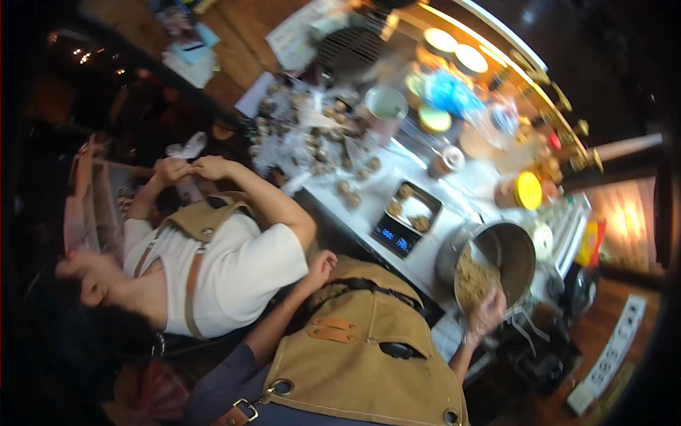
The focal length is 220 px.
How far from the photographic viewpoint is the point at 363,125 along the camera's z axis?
556mm

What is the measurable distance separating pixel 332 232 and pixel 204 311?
0.49 meters

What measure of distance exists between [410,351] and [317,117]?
0.53m

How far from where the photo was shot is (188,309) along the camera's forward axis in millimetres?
254

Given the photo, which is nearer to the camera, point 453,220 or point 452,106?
point 452,106

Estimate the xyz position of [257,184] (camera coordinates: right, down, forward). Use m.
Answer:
(-0.165, -0.058, 0.414)

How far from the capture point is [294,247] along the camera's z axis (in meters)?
0.39

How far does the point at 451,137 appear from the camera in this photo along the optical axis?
52.7 cm

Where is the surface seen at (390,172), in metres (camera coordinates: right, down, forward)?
(0.126, -0.102, 0.535)

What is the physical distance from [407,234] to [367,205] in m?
0.14

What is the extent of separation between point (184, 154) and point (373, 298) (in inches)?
19.54

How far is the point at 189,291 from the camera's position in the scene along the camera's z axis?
269mm

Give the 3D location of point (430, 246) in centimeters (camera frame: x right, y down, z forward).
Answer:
(26.4, 9.7, 59.3)

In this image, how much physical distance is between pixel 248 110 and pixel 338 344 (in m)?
0.68

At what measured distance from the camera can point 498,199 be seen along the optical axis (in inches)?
21.63

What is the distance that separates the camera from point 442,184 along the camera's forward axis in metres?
0.59

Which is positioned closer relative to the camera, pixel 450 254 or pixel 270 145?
pixel 450 254

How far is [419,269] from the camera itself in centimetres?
59.4

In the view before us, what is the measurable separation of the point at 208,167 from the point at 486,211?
761 mm

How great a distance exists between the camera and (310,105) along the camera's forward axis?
1.670 feet

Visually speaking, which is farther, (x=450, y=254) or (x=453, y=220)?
(x=453, y=220)
